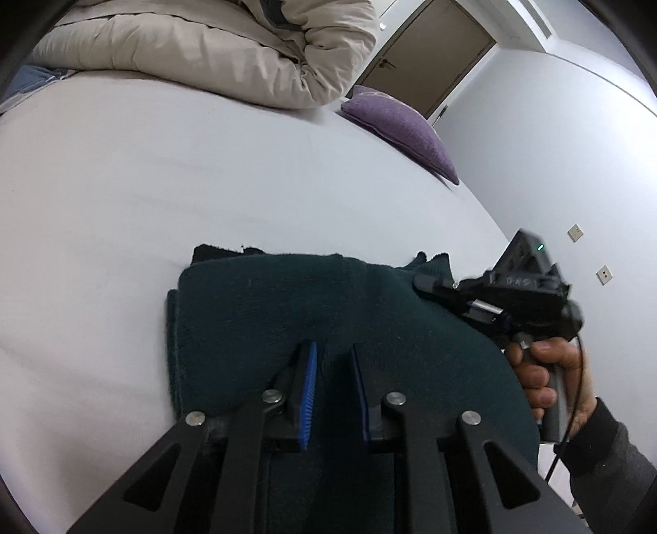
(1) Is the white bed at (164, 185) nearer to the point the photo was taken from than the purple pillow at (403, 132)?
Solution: Yes.
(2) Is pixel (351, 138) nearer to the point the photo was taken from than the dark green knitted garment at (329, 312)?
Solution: No.
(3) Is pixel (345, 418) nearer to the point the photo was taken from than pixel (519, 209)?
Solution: Yes.
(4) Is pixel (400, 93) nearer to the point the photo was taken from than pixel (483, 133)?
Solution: No.
